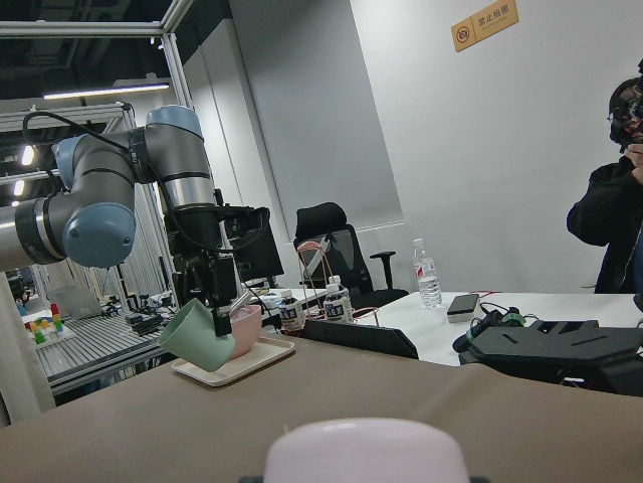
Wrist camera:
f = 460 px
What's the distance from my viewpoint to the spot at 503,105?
2.6m
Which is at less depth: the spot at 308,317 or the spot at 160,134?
the spot at 160,134
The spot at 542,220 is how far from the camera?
2.6m
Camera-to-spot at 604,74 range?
2.2m
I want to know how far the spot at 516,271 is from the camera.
2.8m
